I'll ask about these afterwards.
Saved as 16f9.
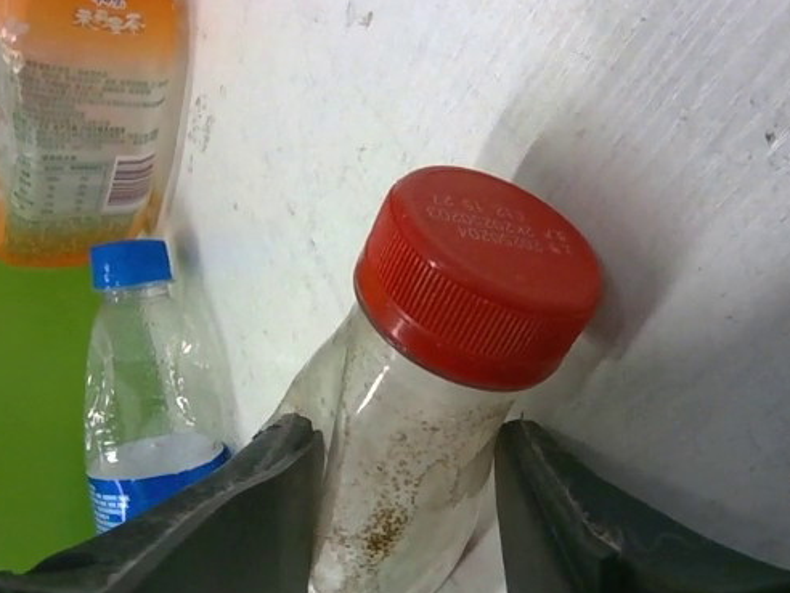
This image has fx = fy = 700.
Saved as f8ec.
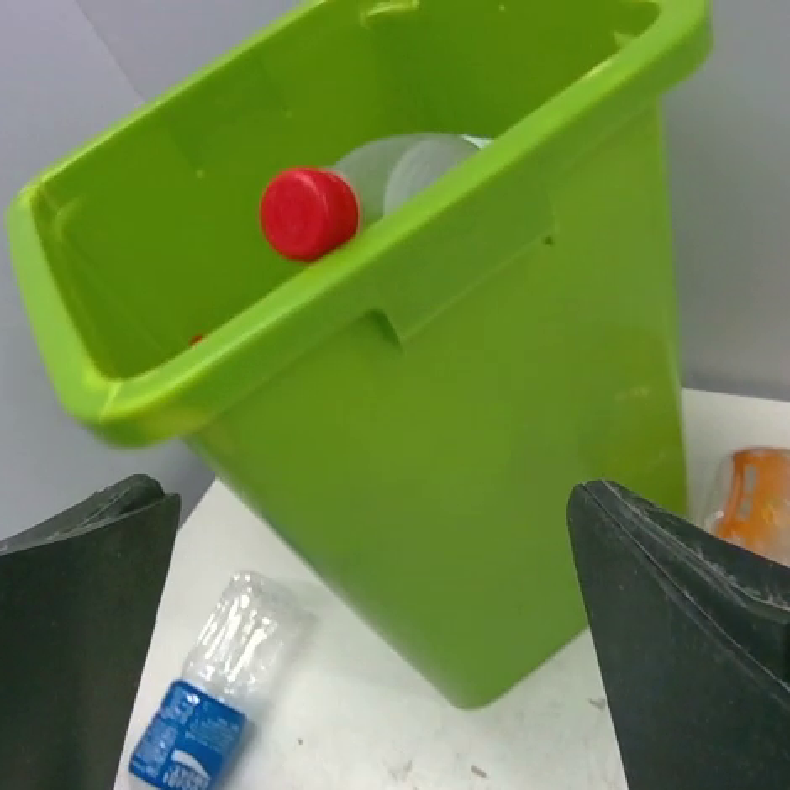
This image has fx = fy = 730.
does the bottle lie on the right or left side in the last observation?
Left
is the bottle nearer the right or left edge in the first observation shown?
Left
